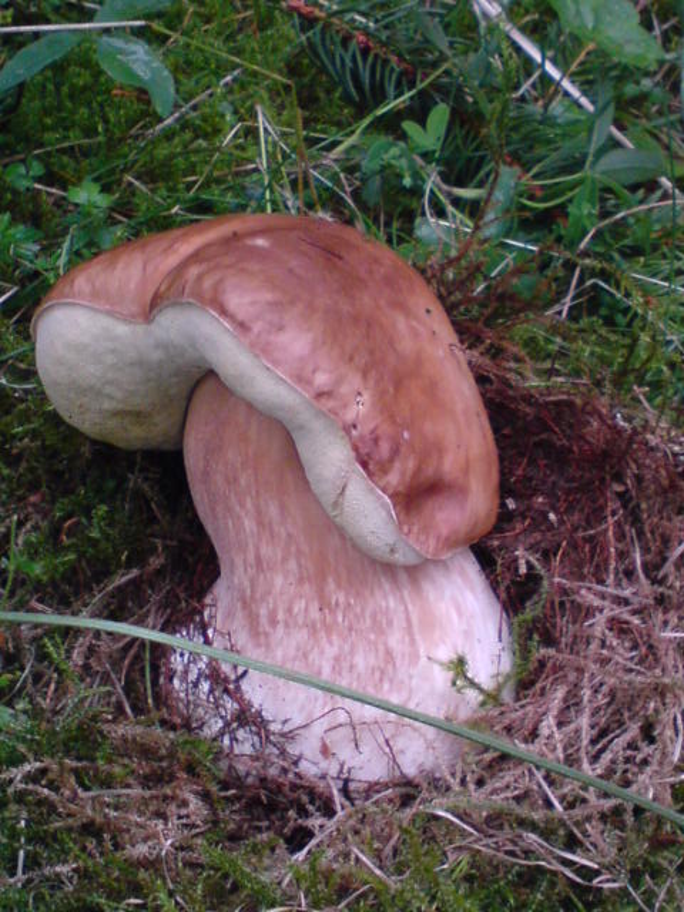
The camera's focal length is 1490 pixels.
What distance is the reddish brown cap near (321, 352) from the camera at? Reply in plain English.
Maybe 0.369 m.
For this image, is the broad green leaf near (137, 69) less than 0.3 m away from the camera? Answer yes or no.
no
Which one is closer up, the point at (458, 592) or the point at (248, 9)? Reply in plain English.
The point at (458, 592).
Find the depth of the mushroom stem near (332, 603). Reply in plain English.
I'd say 0.425 m.
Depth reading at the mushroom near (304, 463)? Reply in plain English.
The camera is 0.388 m from the mushroom near (304, 463).
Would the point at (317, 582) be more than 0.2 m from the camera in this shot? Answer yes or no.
yes
